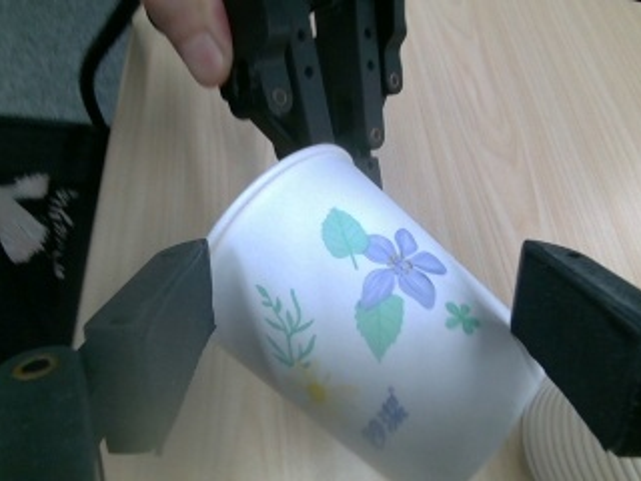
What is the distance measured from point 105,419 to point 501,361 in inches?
3.13

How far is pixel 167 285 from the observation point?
0.248 ft

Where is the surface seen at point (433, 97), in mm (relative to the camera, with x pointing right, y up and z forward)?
(83, 105, 318)

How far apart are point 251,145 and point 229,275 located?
0.18m

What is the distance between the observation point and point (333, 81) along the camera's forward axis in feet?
0.52

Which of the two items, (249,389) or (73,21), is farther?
(73,21)

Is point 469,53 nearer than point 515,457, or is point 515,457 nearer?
point 515,457

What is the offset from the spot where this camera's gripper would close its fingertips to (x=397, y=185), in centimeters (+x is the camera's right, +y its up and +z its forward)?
(3.8, 4.1, 15.8)

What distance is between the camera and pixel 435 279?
0.10m

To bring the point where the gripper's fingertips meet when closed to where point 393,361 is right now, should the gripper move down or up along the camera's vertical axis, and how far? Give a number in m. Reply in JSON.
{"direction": "down", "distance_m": 0.020}

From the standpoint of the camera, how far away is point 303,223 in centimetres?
9.7

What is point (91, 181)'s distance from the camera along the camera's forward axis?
1.032 ft

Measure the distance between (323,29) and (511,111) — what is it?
230mm

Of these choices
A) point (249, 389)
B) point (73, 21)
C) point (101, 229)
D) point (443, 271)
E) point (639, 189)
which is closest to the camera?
point (443, 271)

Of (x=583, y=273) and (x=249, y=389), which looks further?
(x=249, y=389)

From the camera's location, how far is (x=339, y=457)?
7.48 inches

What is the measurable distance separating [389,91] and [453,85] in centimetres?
19.2

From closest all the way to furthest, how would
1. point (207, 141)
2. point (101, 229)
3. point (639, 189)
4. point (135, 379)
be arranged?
point (135, 379) → point (101, 229) → point (207, 141) → point (639, 189)

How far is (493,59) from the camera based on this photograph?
0.36 metres

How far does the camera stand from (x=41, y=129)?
0.37 metres

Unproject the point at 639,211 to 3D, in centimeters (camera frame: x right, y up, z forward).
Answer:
(23.2, 2.1, 31.2)

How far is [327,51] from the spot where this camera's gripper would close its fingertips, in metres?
0.09

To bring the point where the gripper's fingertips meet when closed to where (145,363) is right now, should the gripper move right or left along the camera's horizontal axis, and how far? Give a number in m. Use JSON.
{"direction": "left", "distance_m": 0.036}

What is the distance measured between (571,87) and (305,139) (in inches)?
12.89

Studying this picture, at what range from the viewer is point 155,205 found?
0.750 ft

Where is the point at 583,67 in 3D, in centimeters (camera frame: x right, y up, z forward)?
(23.5, 15.4, 38.3)

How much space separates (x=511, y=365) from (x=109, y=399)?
0.08 m
